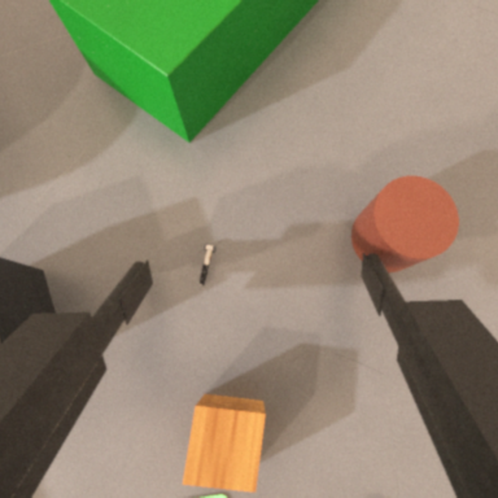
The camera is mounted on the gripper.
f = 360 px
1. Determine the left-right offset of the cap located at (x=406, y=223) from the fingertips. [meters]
right 0.055 meters
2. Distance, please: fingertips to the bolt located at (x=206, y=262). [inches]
0.9 inches
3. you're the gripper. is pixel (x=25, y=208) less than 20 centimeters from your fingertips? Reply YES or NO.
YES
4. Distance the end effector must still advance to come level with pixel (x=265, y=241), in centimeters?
1.8 centimeters
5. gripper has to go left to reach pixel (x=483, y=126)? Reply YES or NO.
NO
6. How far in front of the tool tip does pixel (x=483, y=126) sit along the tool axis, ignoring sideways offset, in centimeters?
6.0 centimeters
